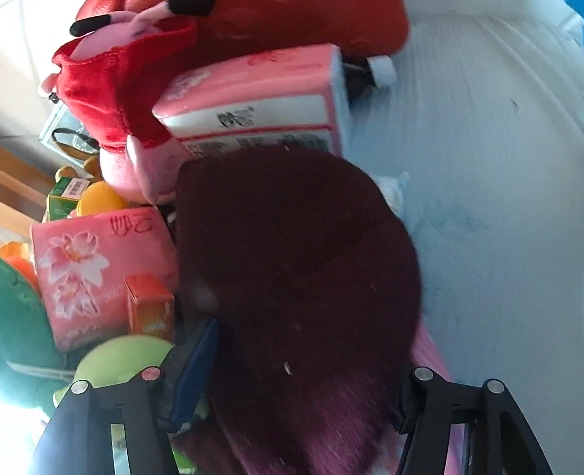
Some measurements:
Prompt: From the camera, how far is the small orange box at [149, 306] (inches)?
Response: 5.2

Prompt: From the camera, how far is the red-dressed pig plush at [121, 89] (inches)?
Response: 5.1

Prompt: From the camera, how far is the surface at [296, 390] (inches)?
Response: 3.3

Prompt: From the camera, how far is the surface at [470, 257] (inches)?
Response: 4.4

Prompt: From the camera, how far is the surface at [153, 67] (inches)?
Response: 5.4

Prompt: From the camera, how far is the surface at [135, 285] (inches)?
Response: 5.5

